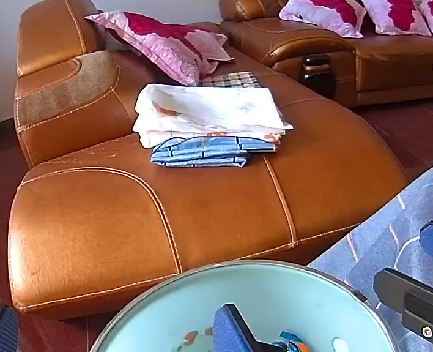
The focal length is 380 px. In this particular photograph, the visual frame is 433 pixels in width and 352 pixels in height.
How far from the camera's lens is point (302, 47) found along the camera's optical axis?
169.2cm

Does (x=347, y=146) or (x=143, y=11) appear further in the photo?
(x=143, y=11)

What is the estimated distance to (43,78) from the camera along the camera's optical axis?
3.459 ft

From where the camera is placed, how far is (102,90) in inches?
40.79

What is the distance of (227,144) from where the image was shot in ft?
2.80

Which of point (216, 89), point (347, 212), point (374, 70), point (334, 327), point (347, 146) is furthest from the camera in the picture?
point (374, 70)

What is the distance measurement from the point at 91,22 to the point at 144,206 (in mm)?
816

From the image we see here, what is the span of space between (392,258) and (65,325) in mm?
961

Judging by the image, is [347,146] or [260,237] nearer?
[260,237]

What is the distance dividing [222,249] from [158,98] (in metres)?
0.44

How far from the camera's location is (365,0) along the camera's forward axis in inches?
83.73

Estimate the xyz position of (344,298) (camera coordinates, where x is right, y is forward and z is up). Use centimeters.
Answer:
(10.2, 26.6, -8.7)

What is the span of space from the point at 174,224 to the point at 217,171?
0.532ft

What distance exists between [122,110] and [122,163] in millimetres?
215

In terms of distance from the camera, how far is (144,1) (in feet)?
7.41

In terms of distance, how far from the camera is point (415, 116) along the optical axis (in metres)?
1.92

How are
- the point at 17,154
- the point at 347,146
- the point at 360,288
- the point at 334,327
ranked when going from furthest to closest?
the point at 17,154 > the point at 347,146 > the point at 360,288 > the point at 334,327

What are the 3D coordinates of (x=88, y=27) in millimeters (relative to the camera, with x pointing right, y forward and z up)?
(-420, 1207, 535)

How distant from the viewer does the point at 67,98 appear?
3.314ft

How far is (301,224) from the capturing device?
2.533 feet

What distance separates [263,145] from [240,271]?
583 millimetres

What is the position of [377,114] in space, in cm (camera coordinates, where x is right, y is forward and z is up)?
(89.9, 193.5, 34.3)
